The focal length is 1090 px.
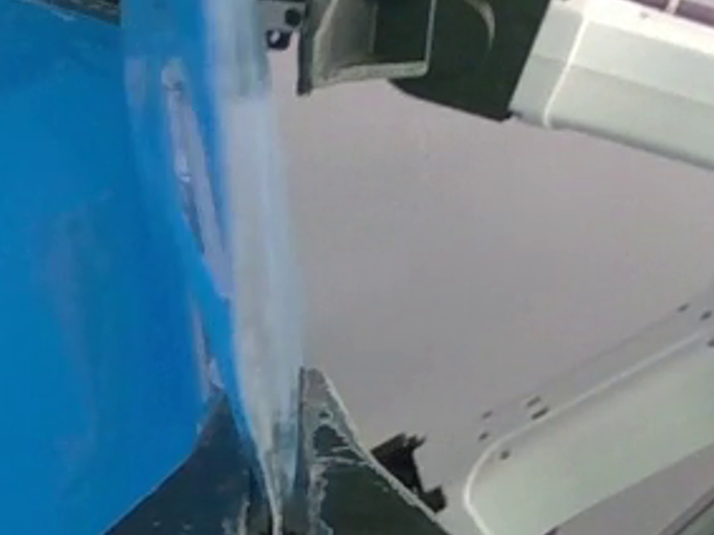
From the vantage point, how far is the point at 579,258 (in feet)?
2.727

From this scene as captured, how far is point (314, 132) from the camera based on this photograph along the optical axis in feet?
2.690

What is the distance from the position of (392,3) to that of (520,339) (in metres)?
0.581

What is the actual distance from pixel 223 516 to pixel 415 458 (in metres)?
0.472

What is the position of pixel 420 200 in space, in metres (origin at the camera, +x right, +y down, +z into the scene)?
(0.046, -0.051, 0.829)

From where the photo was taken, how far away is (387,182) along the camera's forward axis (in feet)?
2.711

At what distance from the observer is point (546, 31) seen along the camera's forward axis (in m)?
0.417

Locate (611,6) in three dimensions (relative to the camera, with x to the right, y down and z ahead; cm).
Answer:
(9.8, -10.1, 42.3)

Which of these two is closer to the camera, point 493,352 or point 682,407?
point 682,407

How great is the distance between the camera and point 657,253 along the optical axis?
0.825m

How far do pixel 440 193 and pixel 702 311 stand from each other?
0.325 meters

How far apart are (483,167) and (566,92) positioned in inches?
15.18

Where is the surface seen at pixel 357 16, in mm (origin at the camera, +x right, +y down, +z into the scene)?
(0, -64, 278)

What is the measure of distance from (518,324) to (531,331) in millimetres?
11

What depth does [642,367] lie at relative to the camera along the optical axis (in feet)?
1.695

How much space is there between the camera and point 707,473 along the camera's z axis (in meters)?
0.853

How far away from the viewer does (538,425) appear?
520mm

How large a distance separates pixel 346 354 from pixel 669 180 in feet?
0.918

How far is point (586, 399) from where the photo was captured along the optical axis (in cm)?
51.9
